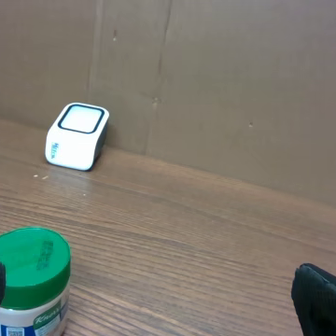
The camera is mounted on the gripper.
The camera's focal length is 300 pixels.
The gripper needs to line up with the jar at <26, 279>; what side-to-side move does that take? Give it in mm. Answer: Maybe 87 millimetres to the left.
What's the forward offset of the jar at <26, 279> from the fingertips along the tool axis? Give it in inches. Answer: The jar at <26, 279>: 3.5 inches.
